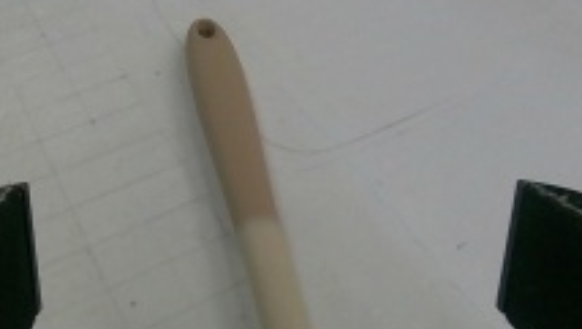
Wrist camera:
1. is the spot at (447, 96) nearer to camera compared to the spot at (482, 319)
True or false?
False
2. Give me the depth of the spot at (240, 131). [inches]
9.2in
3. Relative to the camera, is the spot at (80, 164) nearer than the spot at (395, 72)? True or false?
True
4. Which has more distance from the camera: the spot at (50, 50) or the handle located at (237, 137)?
The spot at (50, 50)
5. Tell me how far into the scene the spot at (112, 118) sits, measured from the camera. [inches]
9.7in
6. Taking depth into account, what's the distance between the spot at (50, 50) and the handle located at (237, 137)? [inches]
4.4in
